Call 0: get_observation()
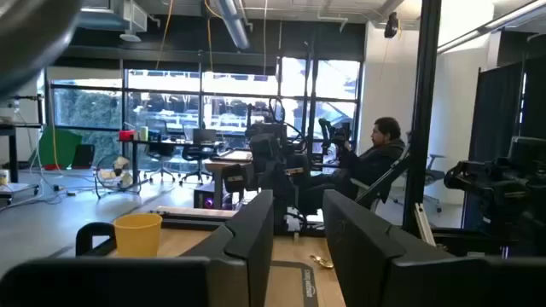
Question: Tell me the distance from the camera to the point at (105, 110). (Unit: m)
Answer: Approximately 4.64 m.

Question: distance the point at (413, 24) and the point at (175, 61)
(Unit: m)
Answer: Estimated: 3.72 m.

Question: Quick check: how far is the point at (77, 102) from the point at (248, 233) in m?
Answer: Approximately 5.75 m.

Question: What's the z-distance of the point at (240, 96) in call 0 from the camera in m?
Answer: Around 4.52 m.

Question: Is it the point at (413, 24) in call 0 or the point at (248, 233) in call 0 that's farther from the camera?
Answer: The farther one is the point at (413, 24) in call 0.

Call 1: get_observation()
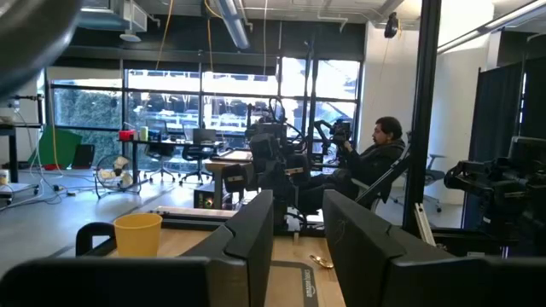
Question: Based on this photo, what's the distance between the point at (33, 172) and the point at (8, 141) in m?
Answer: About 0.65 m apart.

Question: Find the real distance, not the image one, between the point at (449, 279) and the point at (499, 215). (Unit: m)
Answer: Approximately 0.92 m.

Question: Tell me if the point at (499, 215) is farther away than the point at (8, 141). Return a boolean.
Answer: false

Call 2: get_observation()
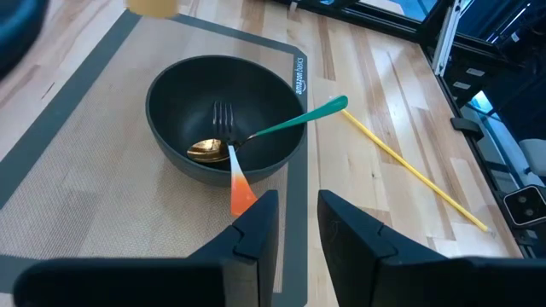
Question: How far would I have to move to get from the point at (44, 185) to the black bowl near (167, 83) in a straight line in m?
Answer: About 0.15 m, straight-line.

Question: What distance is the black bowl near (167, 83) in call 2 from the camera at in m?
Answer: It's roughly 0.28 m from the lens.

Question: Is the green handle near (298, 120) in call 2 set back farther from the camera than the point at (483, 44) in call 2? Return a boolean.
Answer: false

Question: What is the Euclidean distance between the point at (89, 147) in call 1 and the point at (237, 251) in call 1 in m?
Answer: About 5.47 m, straight-line.

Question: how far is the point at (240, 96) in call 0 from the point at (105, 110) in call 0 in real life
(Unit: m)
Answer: Roughly 2.33 m.

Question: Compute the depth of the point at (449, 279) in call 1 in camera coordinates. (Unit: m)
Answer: I'd say 0.04 m.

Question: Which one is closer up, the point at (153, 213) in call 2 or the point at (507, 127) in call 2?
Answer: The point at (153, 213) in call 2, it seems.

